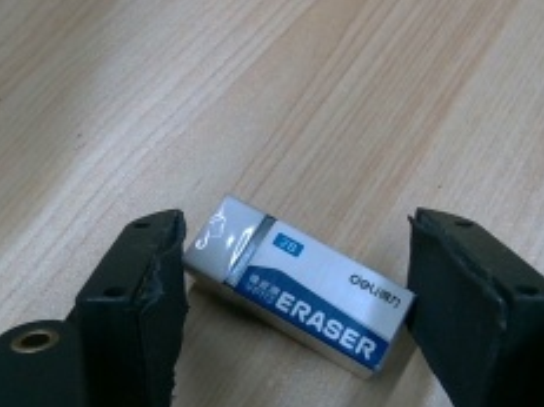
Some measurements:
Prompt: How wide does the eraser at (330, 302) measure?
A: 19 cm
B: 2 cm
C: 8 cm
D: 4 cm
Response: B: 2 cm

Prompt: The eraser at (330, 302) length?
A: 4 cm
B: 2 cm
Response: A: 4 cm

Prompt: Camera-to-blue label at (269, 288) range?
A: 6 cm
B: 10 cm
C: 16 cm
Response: B: 10 cm

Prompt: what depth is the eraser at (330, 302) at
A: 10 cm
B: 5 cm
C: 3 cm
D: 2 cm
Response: A: 10 cm

